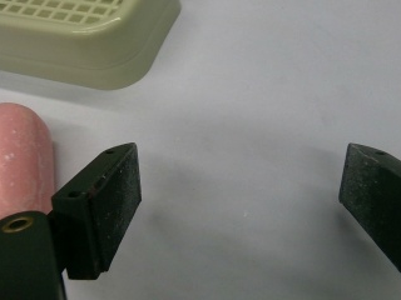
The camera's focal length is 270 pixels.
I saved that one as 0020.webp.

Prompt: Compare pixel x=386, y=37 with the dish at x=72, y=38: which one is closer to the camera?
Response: dish at x=72, y=38

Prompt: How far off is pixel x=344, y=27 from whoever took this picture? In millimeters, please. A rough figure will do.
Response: 151

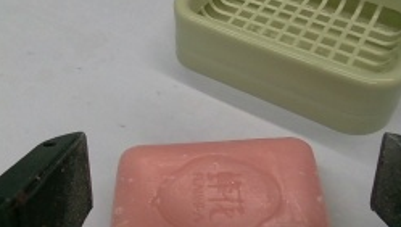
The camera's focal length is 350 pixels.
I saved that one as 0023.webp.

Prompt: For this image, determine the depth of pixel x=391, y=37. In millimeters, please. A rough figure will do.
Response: 186

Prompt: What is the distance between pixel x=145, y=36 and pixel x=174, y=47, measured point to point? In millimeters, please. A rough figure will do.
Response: 22

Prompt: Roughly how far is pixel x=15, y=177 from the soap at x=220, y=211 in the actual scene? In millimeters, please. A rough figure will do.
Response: 67

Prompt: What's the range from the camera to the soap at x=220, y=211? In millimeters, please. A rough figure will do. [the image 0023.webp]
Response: 117

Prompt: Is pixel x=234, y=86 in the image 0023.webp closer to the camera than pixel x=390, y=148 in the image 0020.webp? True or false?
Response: false

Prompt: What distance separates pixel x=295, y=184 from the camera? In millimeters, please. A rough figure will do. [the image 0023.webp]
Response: 123

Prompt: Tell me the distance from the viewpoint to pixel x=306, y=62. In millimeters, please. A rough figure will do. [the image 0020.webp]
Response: 140

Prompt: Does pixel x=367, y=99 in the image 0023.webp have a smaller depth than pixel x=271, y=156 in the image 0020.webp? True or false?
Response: false

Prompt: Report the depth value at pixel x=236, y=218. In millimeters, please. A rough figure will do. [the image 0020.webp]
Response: 106

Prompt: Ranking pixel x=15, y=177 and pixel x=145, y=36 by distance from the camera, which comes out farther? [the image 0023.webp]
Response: pixel x=145, y=36

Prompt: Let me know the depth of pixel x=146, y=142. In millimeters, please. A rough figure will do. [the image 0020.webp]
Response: 126

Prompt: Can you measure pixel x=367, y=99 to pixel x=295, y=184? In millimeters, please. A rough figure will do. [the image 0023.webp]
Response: 57

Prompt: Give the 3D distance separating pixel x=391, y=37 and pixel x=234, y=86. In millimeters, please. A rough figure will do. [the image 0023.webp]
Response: 86

